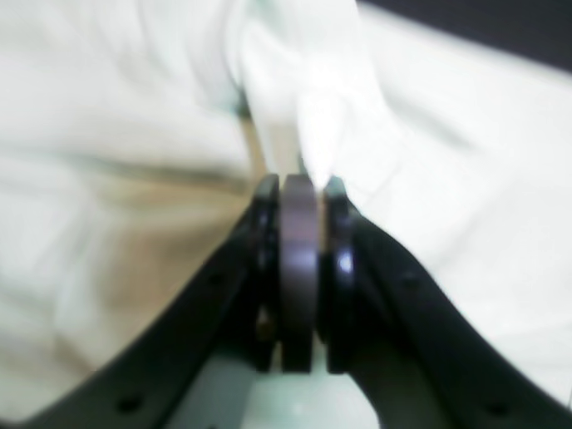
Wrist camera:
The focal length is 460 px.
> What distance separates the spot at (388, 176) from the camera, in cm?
15.8 cm
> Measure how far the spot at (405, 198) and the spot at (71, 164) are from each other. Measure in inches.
4.8 in
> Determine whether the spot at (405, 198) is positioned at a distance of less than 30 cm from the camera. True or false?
true
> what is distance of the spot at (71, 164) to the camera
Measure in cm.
17.4 cm
